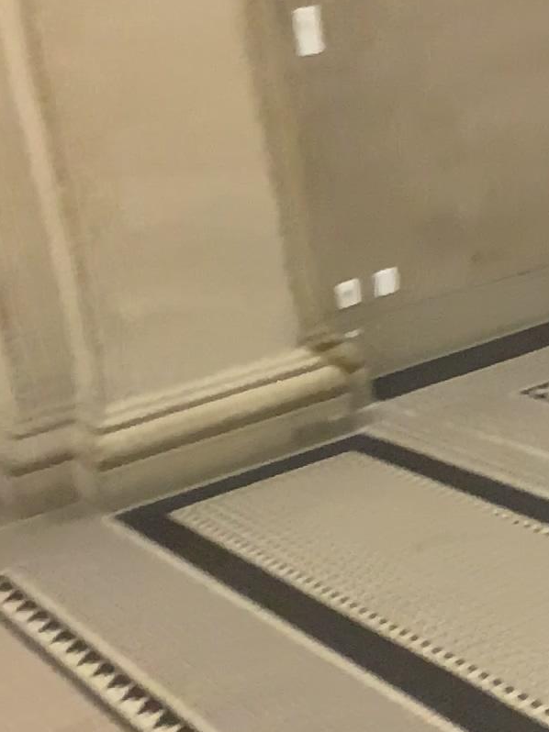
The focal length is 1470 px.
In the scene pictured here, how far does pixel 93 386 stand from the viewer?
4197 millimetres

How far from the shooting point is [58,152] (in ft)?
13.2

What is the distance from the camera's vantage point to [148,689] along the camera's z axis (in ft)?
9.88

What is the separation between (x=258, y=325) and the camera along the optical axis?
434 cm

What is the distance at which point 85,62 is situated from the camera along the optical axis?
13.0 ft

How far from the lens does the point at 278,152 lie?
4.43 metres

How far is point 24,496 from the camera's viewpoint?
4246mm

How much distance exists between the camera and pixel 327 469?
13.5 ft
